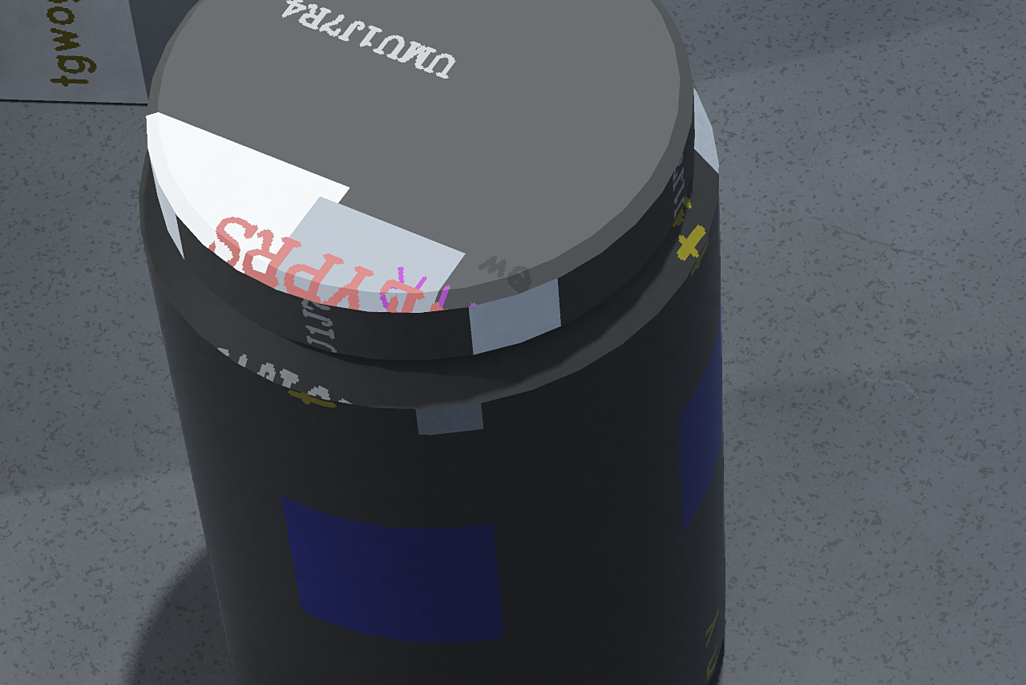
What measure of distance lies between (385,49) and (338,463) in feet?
0.207

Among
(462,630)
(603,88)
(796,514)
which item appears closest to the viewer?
(603,88)

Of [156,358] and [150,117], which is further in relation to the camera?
[156,358]

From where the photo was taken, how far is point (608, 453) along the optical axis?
55.4cm

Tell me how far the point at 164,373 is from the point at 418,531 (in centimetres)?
15.2

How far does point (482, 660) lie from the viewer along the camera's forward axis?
58.3 centimetres

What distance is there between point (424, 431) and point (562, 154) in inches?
1.79

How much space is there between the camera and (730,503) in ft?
2.196

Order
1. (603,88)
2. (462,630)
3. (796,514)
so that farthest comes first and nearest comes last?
(796,514), (462,630), (603,88)

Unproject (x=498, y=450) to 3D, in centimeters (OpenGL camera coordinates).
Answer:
(-0.2, -1.6, -54.1)

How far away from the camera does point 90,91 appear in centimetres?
73.7

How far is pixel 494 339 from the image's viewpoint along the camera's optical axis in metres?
0.527

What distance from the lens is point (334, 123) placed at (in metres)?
0.540

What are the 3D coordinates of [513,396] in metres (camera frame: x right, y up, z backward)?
(0.000, -0.008, -0.532)

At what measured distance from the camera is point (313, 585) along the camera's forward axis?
1.890ft

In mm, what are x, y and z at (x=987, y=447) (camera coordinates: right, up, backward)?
(88, -19, -674)

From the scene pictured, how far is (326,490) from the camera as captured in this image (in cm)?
55.2

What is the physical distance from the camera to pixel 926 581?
65.6 centimetres

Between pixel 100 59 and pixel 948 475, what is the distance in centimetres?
19.2

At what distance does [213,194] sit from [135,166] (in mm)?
200

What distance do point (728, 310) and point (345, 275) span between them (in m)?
0.188

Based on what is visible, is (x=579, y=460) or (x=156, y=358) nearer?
(x=579, y=460)
